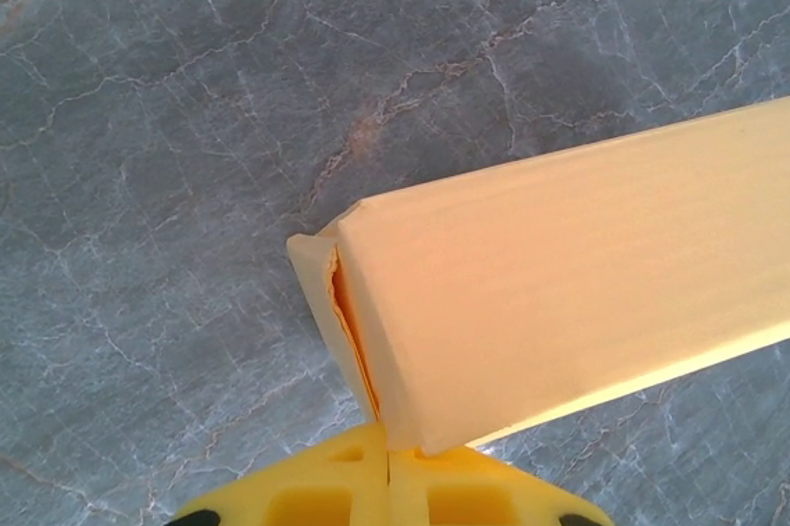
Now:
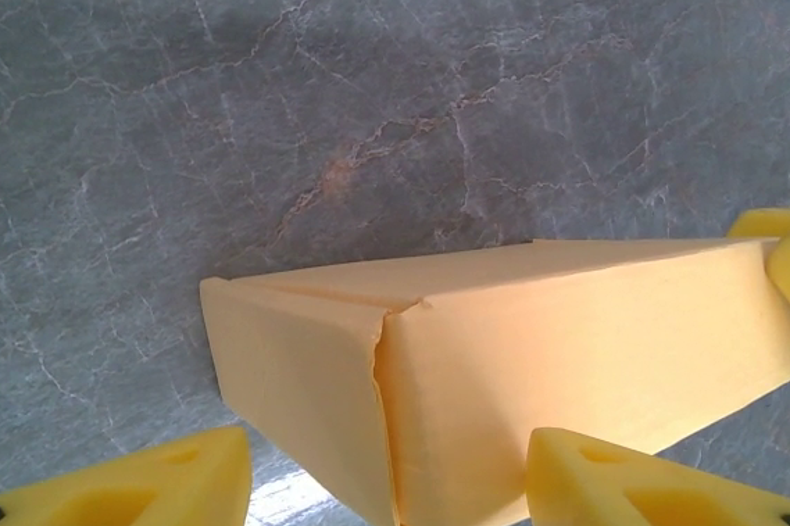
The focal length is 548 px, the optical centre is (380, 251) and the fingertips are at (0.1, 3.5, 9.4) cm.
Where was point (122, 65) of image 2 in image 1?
[142, 60]
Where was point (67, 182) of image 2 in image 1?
[108, 173]
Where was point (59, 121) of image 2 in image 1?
[94, 119]
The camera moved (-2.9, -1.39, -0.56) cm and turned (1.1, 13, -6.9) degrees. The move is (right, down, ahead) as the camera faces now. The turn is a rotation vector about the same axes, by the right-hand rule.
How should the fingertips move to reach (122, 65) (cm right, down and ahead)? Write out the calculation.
Same point in image 1: (142, 60)
Lens distortion: small
Corrected for the turn = (142, 60) rotated by (-1.1, -13, 6.9) degrees = (7, 8)
Parallax in x = 7 - 122 = -115 px
Pixels from centre = 7 - 380 = -373 px
Depth = (focal length * move right - pixels from centre * move ahead) / parallax = (548 * (-2.9) - (-373) * (-0.56)) / (-115) = (-1589.2 - 208.88) / (-115) = -1798.08 / (-115) = 15.6 cm
Right of the camera = (x - centre x) * depth / focal length = (122 - 380) * 15.6 / 548 = -7.3 cm
Down from the camera = (y - centre y) * depth / focal length = (65 - 251) * 15.6 / 548 = -5.3 cm
Offset = (right, down, depth) - fingertips = (-7.3, -5.3, 15.6) - (0.1, 3.5, 9.4) = (-7.4, -8.8, 6.2) cm
Between the fingers? no
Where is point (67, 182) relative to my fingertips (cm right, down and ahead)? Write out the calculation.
Same point in image 1: (108, 173)
Lens distortion: small
Corrected for the turn = (108, 173) rotated by (-1.1, -13, 6.9) degrees = (-55, 127)
Parallax in x = -55 - 67 = -122 px
Pixels from centre = -55 - 380 = -435 px
Depth = (focal length * move right - pixels from centre * move ahead) / parallax = (548 * (-2.9) - (-435) * (-0.56)) / (-122) = (-1589.2 - 243.6) / (-122) = -1832.8 / (-122) = 15.0 cm
Right of the camera = (x - centre x) * depth / focal length = (67 - 380) * 15.0 / 548 = -8.6 cm
Down from the camera = (y - centre y) * depth / focal length = (182 - 251) * 15.0 / 548 = -1.9 cm
Offset = (right, down, depth) - fingertips = (-8.6, -1.9, 15.0) - (0.1, 3.5, 9.4) = (-8.7, -5.4, 5.6) cm
Between the fingers? no
